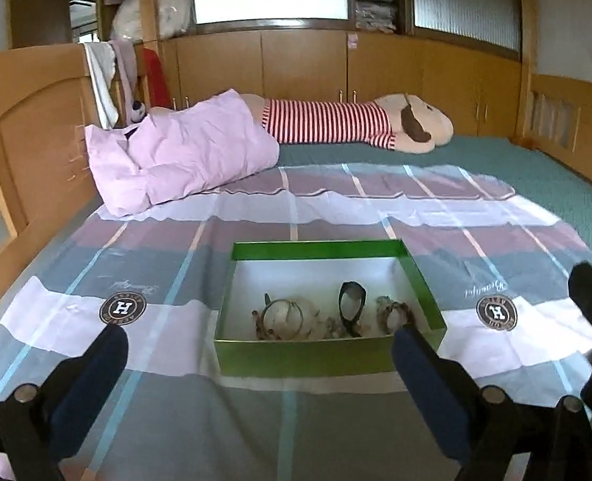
Is it the case that the point at (145, 300) is closer to the camera than the point at (421, 154)? True or false?

true

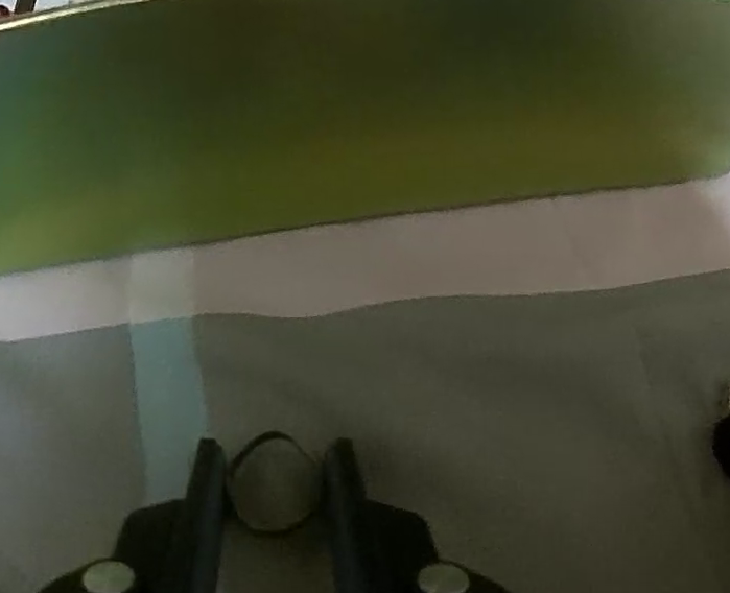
Is it the case that the point at (158, 218) is closer to the camera than the point at (616, 257)? True or false?

true

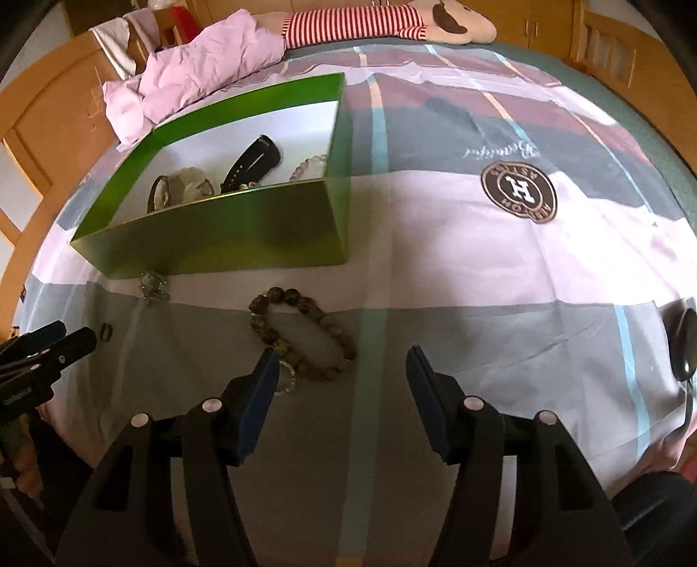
Is it the case that the point at (261, 411) is closer to the camera than the point at (517, 323)? True or false?

true

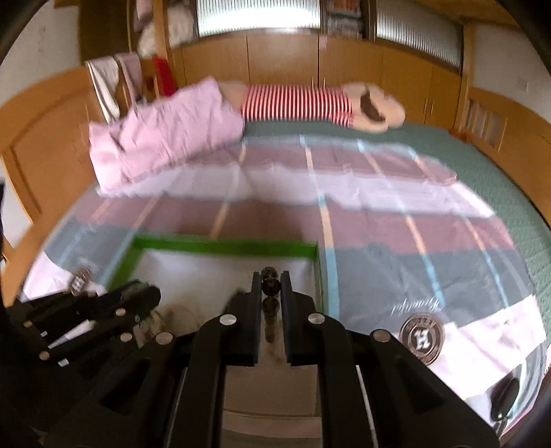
Is it the case that the point at (226, 236) is closer to the camera than the point at (386, 318)? True or false?

false

